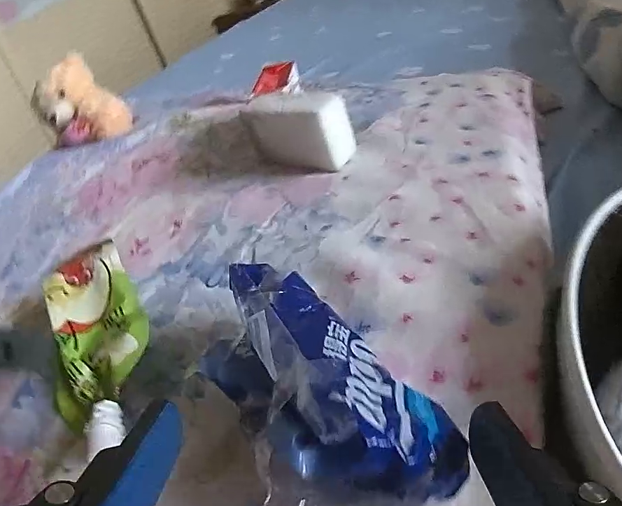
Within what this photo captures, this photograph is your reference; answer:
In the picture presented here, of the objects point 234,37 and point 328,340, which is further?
point 234,37

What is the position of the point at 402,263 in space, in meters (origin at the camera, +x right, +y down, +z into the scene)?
(0.044, 0.005, 0.204)

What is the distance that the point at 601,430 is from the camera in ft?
0.328

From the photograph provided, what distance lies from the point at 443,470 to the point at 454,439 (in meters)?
0.010

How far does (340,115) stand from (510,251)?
5.64 inches

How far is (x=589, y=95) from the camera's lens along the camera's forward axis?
0.430m

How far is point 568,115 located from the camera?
15.87 inches

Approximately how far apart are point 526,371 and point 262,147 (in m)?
0.244

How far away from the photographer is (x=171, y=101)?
2.612 ft

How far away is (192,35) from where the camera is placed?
6.879 ft

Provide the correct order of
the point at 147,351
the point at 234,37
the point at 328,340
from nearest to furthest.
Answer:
the point at 328,340, the point at 147,351, the point at 234,37

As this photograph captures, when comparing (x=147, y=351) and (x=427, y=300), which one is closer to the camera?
(x=427, y=300)

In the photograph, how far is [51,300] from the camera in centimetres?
19.1

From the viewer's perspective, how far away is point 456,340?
16.3 centimetres

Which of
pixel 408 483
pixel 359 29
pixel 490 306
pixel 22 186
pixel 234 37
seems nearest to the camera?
pixel 408 483

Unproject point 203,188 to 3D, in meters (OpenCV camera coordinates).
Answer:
(-0.084, -0.051, 0.332)

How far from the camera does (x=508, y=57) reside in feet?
1.954

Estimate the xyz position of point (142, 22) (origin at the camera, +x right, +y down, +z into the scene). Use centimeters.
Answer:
(-83.3, -115.3, 180.5)

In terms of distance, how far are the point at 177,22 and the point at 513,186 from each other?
2280 mm

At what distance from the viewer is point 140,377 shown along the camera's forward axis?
0.198 metres

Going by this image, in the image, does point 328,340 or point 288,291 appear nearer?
point 328,340

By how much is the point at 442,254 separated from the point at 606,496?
14.9 centimetres

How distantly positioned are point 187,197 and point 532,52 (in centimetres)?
61.4
